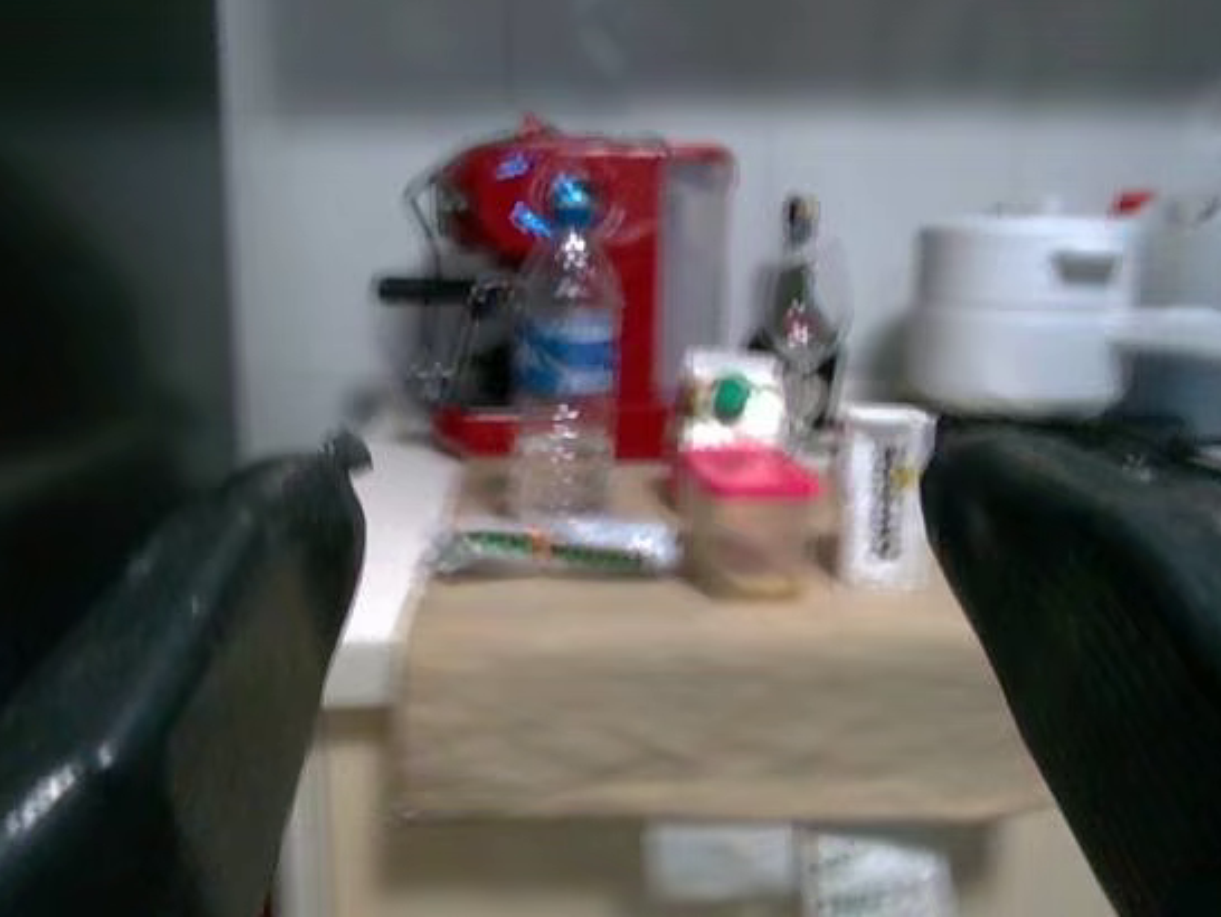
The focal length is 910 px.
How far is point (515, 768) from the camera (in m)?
0.434
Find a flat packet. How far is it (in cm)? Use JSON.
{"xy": [557, 551], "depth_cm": 50.5}
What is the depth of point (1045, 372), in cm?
79.7
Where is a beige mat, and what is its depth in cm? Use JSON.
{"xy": [680, 705], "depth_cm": 43.6}
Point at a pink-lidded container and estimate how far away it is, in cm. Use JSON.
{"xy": [750, 513], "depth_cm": 46.9}
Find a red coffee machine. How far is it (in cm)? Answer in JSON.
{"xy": [645, 269], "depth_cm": 76.7}
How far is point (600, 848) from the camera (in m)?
0.472
